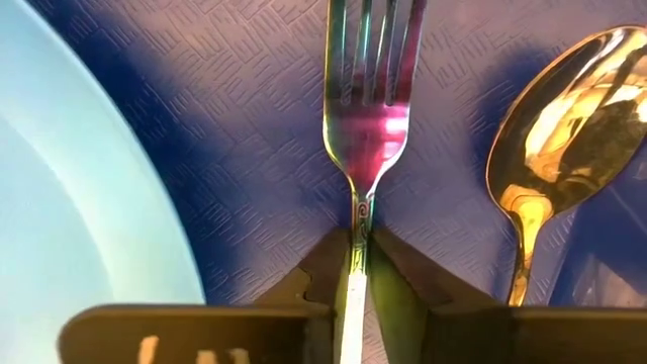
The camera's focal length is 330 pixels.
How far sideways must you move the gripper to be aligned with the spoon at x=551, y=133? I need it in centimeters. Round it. 5 cm to the right.
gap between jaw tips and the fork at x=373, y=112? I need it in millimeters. 43 mm.
